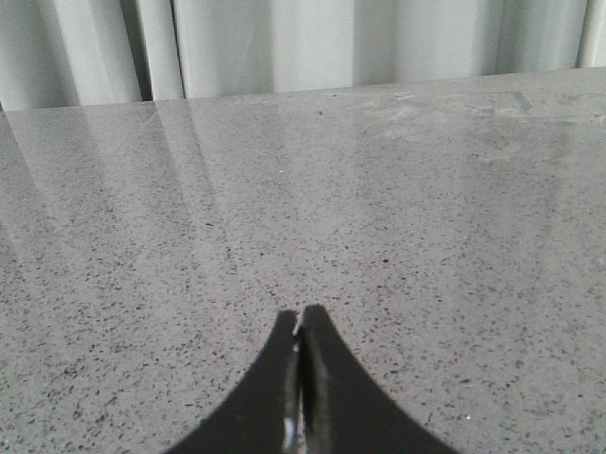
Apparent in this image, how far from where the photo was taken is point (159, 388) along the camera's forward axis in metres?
0.20

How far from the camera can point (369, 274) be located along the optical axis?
258 mm

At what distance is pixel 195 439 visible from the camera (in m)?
0.07

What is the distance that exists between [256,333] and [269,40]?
18.84 inches

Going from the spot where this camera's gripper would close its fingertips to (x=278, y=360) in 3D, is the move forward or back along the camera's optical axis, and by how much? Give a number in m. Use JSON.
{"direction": "back", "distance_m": 0.029}

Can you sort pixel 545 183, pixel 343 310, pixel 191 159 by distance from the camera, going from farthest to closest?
pixel 191 159, pixel 545 183, pixel 343 310

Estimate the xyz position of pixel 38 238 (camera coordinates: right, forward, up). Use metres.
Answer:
(-0.180, 0.325, -0.016)

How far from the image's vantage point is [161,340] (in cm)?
22.5

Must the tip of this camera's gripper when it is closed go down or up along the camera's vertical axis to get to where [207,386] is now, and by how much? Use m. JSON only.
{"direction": "down", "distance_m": 0.040}

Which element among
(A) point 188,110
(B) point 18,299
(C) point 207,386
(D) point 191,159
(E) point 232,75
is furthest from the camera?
(E) point 232,75

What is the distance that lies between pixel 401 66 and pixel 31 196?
18.36 inches

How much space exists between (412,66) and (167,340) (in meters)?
0.52

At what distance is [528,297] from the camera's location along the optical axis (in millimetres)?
232

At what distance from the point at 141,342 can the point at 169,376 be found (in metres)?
0.03

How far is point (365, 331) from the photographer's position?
219 mm

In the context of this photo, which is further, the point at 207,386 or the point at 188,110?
the point at 188,110

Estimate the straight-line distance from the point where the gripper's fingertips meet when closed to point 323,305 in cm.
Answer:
12.2

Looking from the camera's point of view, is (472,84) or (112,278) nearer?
(112,278)

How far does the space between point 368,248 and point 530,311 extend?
3.67 inches

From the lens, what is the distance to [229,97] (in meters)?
0.63

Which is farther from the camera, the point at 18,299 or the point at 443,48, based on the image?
the point at 443,48

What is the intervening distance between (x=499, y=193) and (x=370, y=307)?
0.15m

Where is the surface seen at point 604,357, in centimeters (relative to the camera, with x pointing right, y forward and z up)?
(12.7, 19.6, -5.9)

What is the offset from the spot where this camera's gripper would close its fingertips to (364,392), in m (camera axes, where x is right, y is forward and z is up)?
(0.008, -0.039, 0.003)

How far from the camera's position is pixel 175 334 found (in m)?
0.23

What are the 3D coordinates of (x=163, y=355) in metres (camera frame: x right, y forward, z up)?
(-0.063, 0.216, -0.064)

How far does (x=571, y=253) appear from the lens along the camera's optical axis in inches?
10.28
